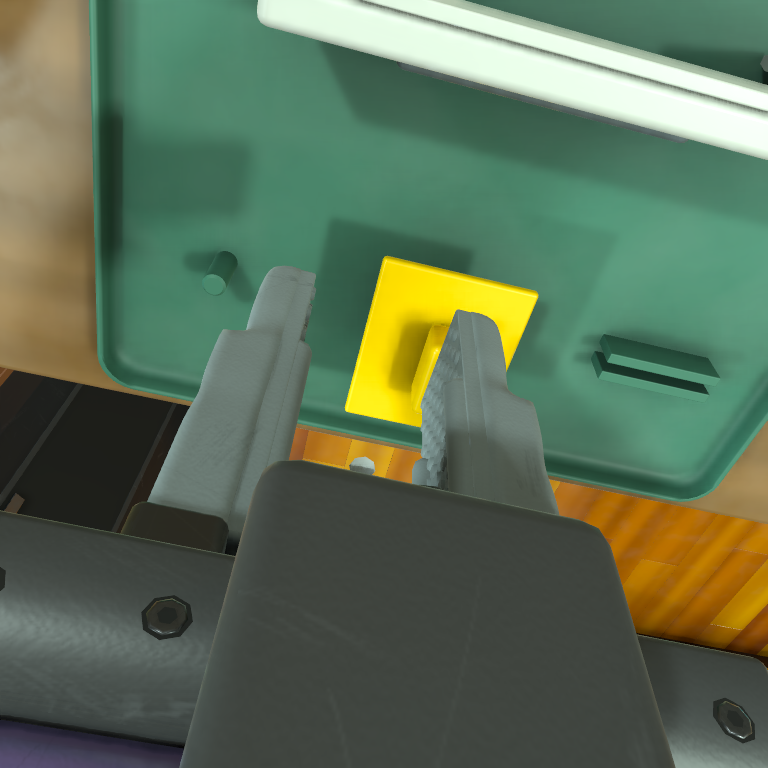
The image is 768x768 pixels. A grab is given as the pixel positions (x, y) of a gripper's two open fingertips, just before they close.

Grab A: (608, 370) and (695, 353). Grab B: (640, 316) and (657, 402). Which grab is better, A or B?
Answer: B

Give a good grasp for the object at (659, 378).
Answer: [[632, 394], [671, 327]]

